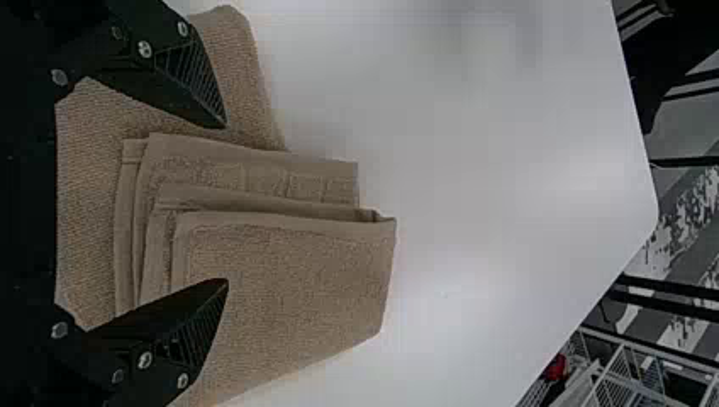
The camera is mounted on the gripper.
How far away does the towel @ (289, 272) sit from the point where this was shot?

266 mm

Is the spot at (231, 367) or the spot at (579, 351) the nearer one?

the spot at (231, 367)

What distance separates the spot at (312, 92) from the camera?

302 mm

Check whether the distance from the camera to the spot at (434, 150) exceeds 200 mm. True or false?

true

